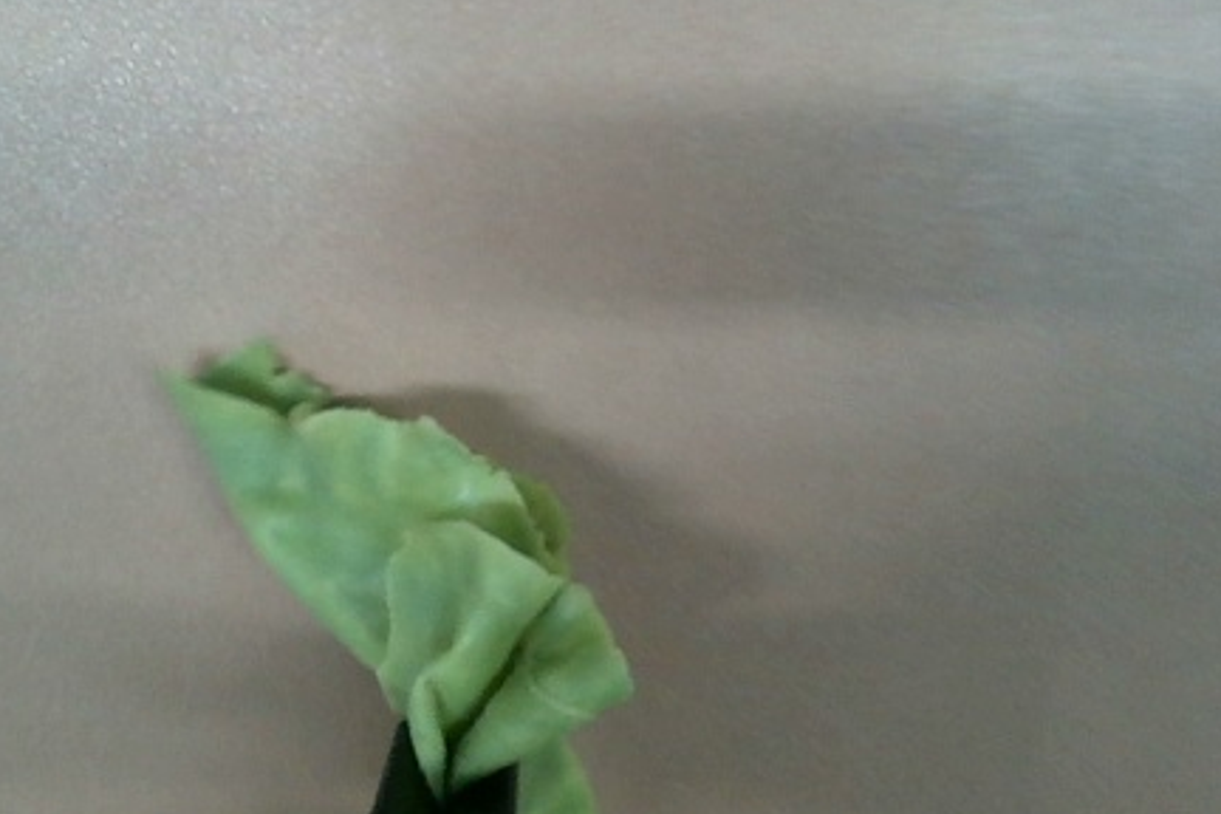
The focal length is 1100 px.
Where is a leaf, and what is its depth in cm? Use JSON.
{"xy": [416, 577], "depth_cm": 14.4}
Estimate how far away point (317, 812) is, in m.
0.195
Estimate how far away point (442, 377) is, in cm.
17.6
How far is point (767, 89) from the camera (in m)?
0.165
